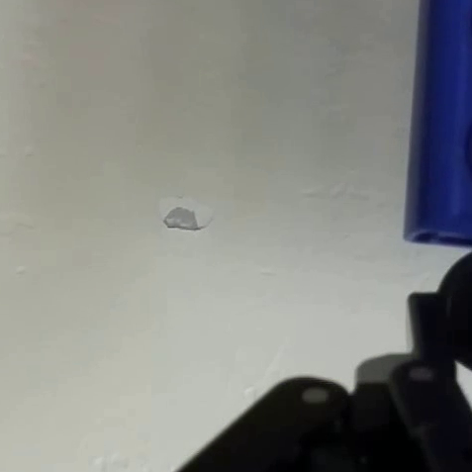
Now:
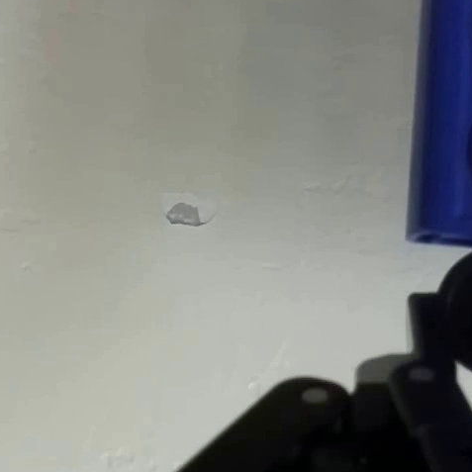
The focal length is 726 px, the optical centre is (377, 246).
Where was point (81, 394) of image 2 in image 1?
[77, 398]
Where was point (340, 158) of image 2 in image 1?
[338, 164]
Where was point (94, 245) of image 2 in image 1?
[91, 249]
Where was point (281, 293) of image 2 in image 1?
[278, 298]
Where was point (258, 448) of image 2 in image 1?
on the gripper
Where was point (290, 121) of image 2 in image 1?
[288, 126]
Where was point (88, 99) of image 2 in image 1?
[86, 103]
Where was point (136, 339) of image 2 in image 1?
[132, 344]
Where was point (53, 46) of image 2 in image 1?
[52, 50]
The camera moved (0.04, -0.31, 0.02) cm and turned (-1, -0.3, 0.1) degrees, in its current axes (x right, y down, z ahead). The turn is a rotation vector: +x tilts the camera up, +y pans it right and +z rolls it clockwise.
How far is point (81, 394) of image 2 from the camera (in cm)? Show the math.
Same point in image 1: (77, 398)
Lens distortion: small
Corrected for the turn = (77, 398) rotated by (1, 0.3, -0.1) degrees = (83, 385)
Shift in y = 385 − 394 = -9 px, too small to triangulate
Depth ≈ 25.4 cm
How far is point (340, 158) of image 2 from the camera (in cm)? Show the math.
Same point in image 1: (338, 164)
Lens distortion: small
Corrected for the turn = (338, 164) rotated by (1, 0.3, -0.1) degrees = (342, 151)
Shift in y = 151 − 158 = -7 px, too small to triangulate
Depth ≈ 28.5 cm
